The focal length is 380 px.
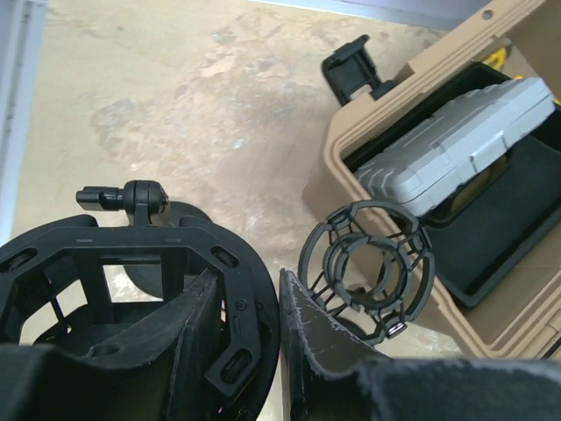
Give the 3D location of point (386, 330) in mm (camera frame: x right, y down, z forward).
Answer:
(73, 83, 263)

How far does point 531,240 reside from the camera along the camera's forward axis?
37.8 centimetres

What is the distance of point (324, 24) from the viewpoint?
527 millimetres

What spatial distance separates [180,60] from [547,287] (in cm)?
46.7

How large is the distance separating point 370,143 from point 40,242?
1.078 feet

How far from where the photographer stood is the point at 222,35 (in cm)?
49.4

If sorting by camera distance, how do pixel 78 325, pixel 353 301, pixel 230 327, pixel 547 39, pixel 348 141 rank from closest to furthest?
pixel 230 327 → pixel 78 325 → pixel 353 301 → pixel 348 141 → pixel 547 39

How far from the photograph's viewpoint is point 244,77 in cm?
49.0

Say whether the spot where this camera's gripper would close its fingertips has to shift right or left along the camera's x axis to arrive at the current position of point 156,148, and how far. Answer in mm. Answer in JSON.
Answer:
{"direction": "left", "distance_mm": 139}

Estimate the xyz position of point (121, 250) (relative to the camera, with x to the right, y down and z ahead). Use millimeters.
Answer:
(-61, 15, 142)

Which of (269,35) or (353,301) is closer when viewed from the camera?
(353,301)

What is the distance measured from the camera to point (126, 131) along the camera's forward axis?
0.45 m

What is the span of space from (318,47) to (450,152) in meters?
0.26

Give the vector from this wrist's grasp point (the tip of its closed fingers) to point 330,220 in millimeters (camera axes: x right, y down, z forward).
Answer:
(46, -19, 111)

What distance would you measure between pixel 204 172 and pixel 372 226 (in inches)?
9.60

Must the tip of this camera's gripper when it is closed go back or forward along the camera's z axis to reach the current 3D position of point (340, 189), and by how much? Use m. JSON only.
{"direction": "forward", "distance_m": 0.163}

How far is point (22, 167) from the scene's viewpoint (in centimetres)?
42.1

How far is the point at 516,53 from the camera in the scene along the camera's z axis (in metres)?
0.56

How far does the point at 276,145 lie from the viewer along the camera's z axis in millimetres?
482

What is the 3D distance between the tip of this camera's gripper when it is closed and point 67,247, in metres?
0.07

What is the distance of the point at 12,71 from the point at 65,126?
0.331ft

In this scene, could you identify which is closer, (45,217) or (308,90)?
(45,217)

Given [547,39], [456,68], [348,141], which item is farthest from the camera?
[547,39]

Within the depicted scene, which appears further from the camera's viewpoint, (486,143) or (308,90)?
(308,90)

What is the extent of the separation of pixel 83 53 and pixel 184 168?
0.625 ft

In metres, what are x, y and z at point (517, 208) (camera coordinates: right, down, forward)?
(0.278, -0.002, 0.445)

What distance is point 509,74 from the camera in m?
0.56
